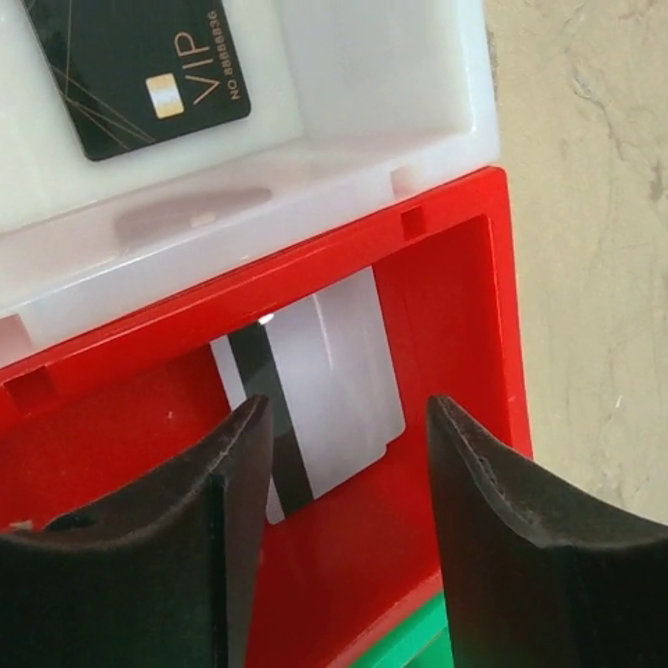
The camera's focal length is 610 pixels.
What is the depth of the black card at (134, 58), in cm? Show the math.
Actual size ~ 5.2 cm
Edge pixels: (57, 82), (229, 30)
Apparent size = sqrt((229 - 57)**2 + (82 - 30)**2) = 180 px
Distance = focal length * actual size / apparent size = 610 * 5.2 / 180 = 17.6 cm
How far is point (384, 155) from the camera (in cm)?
14.4
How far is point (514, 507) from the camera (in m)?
0.079
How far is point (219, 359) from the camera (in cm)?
18.3
